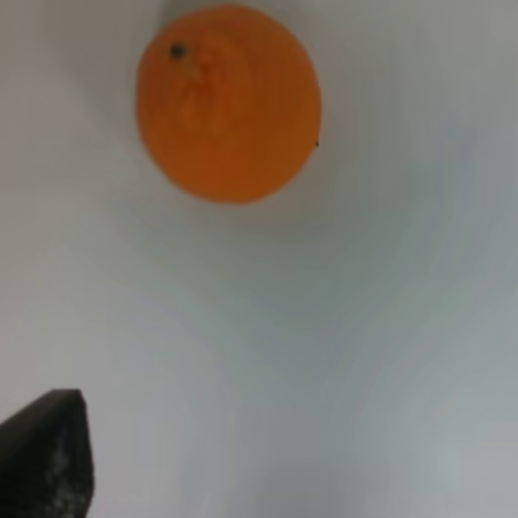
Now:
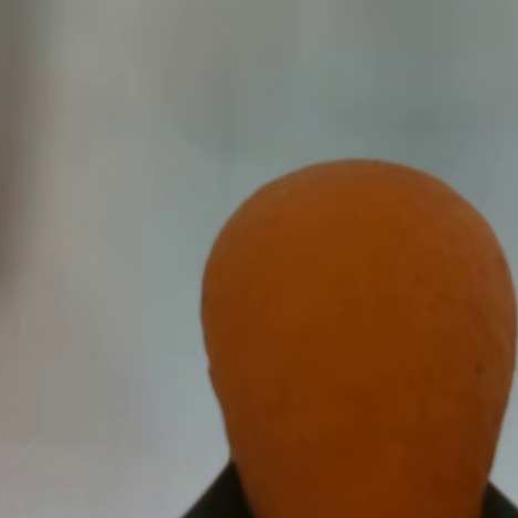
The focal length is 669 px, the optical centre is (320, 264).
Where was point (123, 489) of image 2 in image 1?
[28, 246]
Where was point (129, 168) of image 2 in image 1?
out of view
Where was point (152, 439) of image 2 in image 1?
[51, 191]
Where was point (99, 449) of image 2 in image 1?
[0, 206]
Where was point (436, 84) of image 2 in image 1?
out of view
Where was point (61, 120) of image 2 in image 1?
out of view
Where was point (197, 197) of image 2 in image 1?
out of view
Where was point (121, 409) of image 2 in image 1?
[17, 163]
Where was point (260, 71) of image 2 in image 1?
out of view
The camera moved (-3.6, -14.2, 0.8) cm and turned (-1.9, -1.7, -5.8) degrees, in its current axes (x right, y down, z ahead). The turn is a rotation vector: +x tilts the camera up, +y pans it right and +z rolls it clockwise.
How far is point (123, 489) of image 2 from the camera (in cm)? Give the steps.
Same point in image 1: (28, 246)
Lens distortion: small
Without the rotation = (28, 246) rotated by (1.9, 1.7, 5.8) degrees = (55, 196)
Parallax in y = 196 − 489 = -293 px
Pixels from centre = 196 − 264 = -68 px
Depth = (focal length × move down − pixels from centre × move ahead) ÷ parallax = (669 × (-14.2) − (-68) × 0.8) ÷ (-293) = (-9499.8 − (-54.4)) ÷ (-293) = -9445.4 ÷ (-293) = 32.2 cm
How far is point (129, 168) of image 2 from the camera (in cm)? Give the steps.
Same point in image 1: out of view, so can't triangulate
Depth by eye ≈ 30.7 cm
